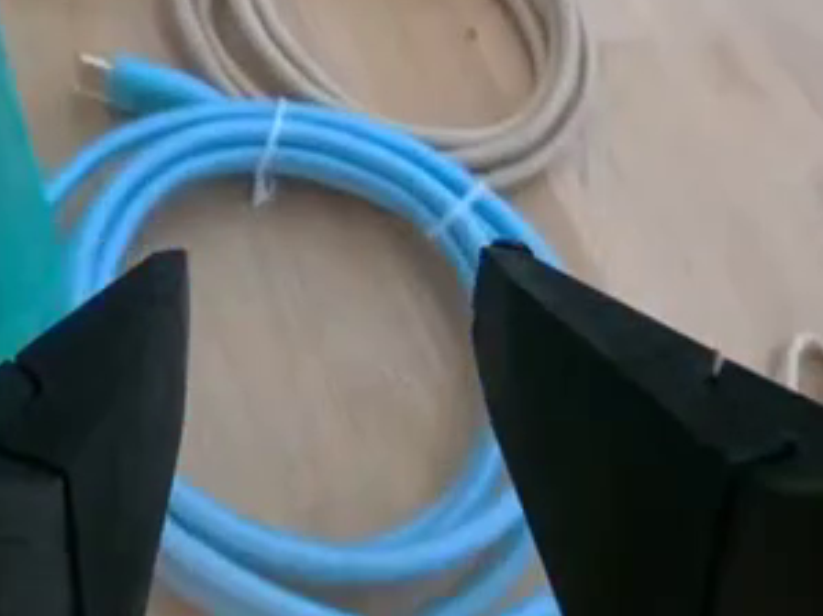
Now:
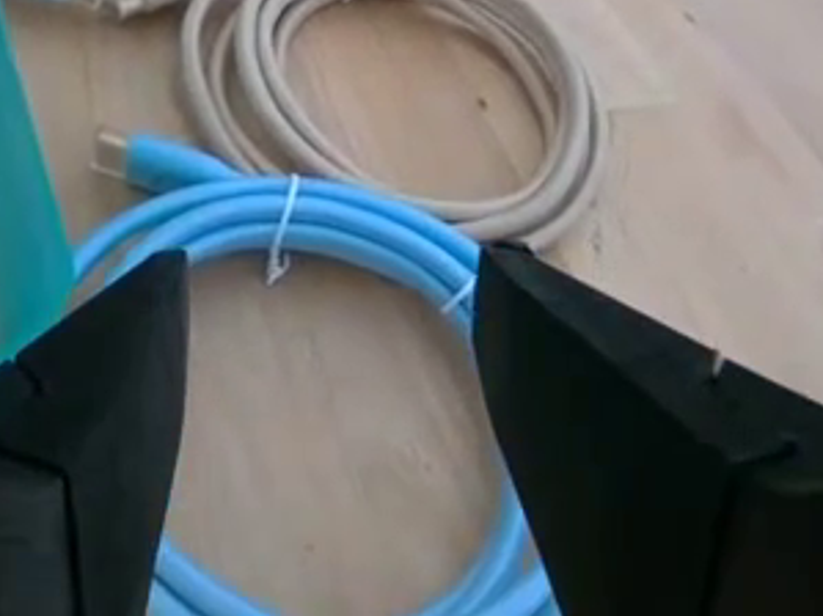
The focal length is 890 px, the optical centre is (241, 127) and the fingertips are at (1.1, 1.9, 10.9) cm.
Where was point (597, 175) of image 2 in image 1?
[586, 106]
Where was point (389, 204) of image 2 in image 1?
[376, 131]
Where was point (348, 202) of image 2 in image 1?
[335, 127]
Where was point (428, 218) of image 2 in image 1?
[415, 144]
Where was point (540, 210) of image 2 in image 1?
[528, 138]
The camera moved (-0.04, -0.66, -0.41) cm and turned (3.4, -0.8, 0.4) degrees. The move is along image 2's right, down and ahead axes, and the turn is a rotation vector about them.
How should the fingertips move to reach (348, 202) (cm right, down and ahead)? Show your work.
Same point in image 1: (335, 127)
Lens distortion: small
Without the rotation = (335, 127) rotated by (-3.4, 0.8, -0.4) degrees = (348, 179)
Shift in y = 179 - 202 = -23 px
Pixels from centre = 179 - 127 = 52 px
Depth = (focal length * move down - pixels from centre * move ahead) / shift = (890 * (-0.66) - 52 * (-0.41)) / (-23) = (-587.4 - (-21.32)) / (-23) = -566.08 / (-23) = 24.6 cm
Right of the camera = (x - centre x) * depth / focal length = (348 - 241) * 24.6 / 890 = 3.0 cm
Down from the camera = (y - centre y) * depth / focal length = (202 - 127) * 24.6 / 890 = 2.1 cm
From the fingertips = (right, down, depth) - fingertips = (3.0, 2.1, 24.6) - (1.1, 1.9, 10.9) = (1.9, 0.2, 13.7) cm
Would the fingertips close on that exact spot? no
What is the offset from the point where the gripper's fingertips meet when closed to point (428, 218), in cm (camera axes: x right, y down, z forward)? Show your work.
Same point in image 1: (415, 144)
Lens distortion: small
Without the rotation = (415, 144) rotated by (-3.4, 0.8, -0.4) degrees = (429, 196)
Shift in y = 196 - 218 = -22 px
Pixels from centre = 196 - 127 = 69 px
Depth = (focal length * move down - pixels from centre * move ahead) / shift = (890 * (-0.66) - 69 * (-0.41)) / (-22) = (-587.4 - (-28.29)) / (-22) = -559.11 / (-22) = 25.4 cm
Right of the camera = (x - centre x) * depth / focal length = (428 - 241) * 25.4 / 890 = 5.3 cm
Down from the camera = (y - centre y) * depth / focal length = (218 - 127) * 25.4 / 890 = 2.6 cm
From the fingertips = (right, down, depth) - fingertips = (5.3, 2.6, 25.4) - (1.1, 1.9, 10.9) = (4.2, 0.7, 14.5) cm
Would the fingertips close on that exact spot? no
